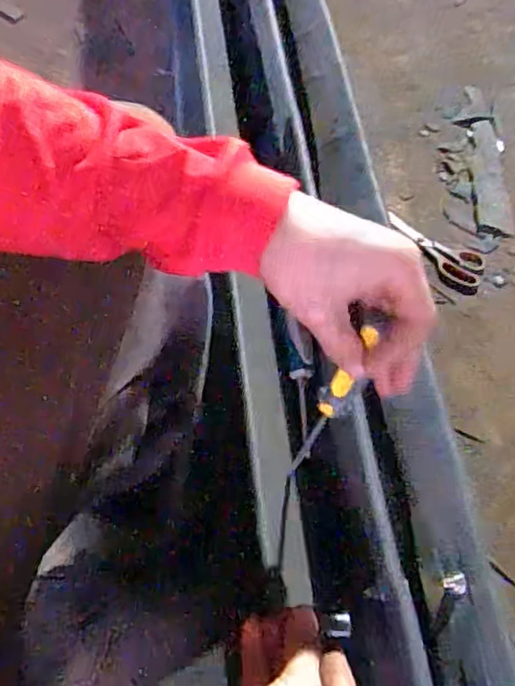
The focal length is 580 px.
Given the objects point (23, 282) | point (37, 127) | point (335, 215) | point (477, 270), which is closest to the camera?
point (37, 127)

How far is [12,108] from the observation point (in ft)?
0.942

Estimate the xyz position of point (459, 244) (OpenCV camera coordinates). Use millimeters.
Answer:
(334, -163, 978)

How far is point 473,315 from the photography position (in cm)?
91.2

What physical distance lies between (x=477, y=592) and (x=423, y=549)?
0.047 meters

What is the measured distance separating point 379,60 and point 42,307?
1110 mm

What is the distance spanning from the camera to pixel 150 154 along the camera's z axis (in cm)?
30.6

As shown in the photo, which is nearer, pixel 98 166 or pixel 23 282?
pixel 98 166

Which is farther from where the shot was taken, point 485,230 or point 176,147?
point 485,230

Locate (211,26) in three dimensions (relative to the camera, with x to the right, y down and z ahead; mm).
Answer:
(-67, -461, 854)

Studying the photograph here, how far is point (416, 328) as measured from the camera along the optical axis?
32.9 centimetres

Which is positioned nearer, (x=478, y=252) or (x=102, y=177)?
(x=102, y=177)

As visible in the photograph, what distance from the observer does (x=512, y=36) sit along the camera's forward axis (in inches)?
50.60

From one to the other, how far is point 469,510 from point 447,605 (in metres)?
0.070

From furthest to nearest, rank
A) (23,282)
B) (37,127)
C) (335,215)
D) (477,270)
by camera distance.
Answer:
(477,270)
(23,282)
(335,215)
(37,127)

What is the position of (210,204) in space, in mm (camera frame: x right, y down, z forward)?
(-26, -75, 316)

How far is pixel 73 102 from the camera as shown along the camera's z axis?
313mm

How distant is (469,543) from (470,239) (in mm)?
664

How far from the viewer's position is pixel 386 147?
107.0cm

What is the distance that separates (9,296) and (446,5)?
4.429ft

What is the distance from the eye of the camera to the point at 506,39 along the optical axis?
1.280 meters

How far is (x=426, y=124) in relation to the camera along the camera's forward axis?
3.677 ft

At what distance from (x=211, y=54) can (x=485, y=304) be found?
56.7 centimetres
